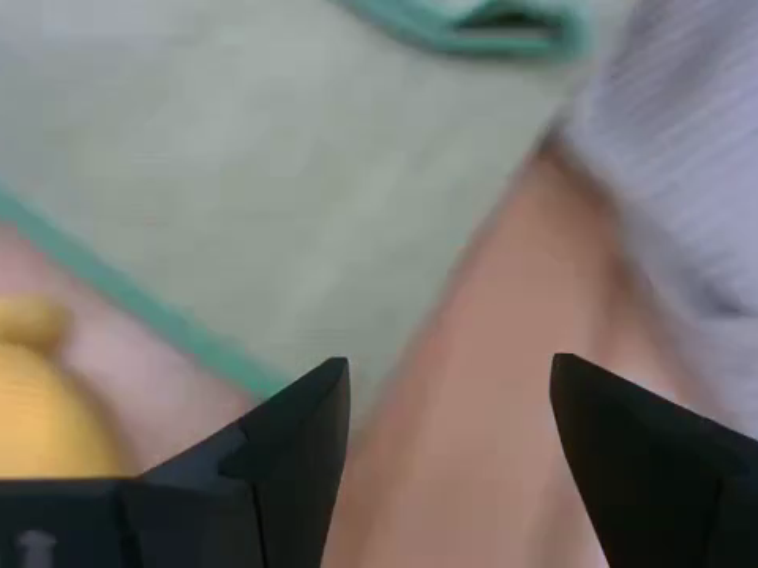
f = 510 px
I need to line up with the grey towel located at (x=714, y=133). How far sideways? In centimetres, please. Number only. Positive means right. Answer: 11.6
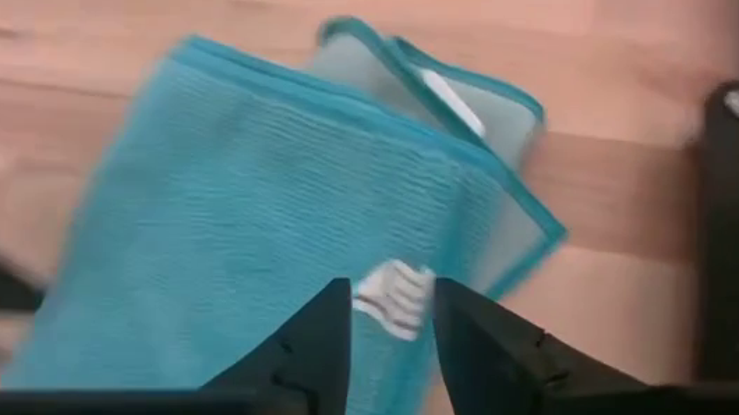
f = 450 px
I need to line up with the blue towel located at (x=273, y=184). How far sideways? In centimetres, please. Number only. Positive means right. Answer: -3.8
